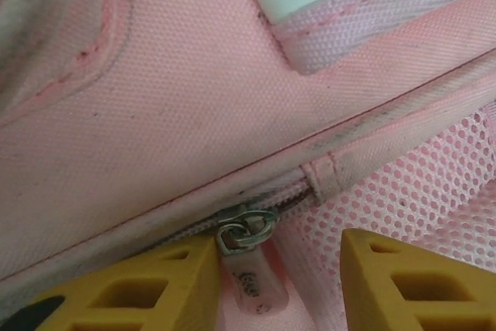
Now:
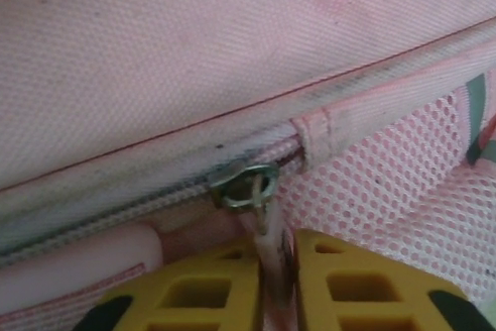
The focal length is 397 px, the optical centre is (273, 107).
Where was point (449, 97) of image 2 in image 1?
[475, 115]
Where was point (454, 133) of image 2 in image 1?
[485, 149]
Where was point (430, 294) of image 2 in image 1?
on the gripper
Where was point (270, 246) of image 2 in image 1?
moved
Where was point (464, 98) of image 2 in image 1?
[493, 114]
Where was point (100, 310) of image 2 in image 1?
on the gripper
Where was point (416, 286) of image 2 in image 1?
on the gripper
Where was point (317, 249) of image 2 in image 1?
on the gripper
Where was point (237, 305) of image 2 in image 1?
on the gripper
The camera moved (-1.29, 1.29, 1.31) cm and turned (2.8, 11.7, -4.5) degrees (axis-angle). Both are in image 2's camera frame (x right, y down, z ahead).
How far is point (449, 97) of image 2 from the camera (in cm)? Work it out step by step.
In image 1: (475, 115)
Lens distortion: small
With the camera's turn undone = (475, 115) rotated by (-2.8, -11.7, 4.5) degrees = (380, 145)
Parallax in x = 380 - 449 = -69 px
Pixels from centre = 380 - 273 = 107 px
Depth = (focal length * move right - pixels from centre * move ahead) / parallax = (397 * (-1.29) - 107 * 1.31) / (-69) = (-512.13 - 140.17) / (-69) = -652.3 / (-69) = 9.5 cm
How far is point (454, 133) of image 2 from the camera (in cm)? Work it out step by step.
In image 1: (485, 149)
Lens distortion: small
With the camera's turn undone = (485, 149) rotated by (-2.8, -11.7, 4.5) degrees = (387, 177)
Parallax in x = 387 - 454 = -67 px
Pixels from centre = 387 - 273 = 114 px
Depth = (focal length * move right - pixels from centre * move ahead) / parallax = (397 * (-1.29) - 114 * 1.31) / (-67) = (-512.13 - 149.34) / (-67) = -661.47 / (-67) = 9.9 cm
